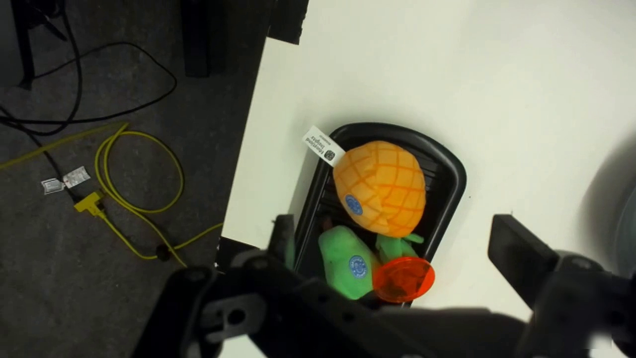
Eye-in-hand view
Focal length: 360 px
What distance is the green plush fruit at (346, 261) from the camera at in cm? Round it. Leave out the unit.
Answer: 38
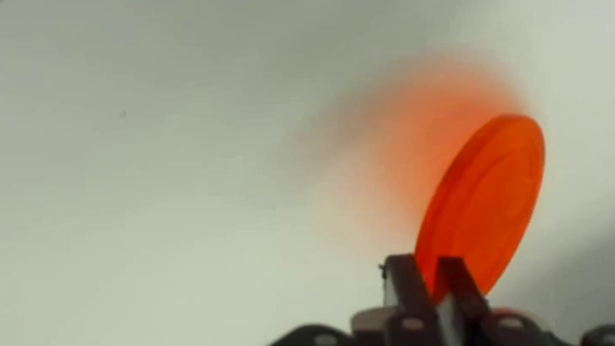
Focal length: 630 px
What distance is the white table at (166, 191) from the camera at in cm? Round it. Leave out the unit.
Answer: 21
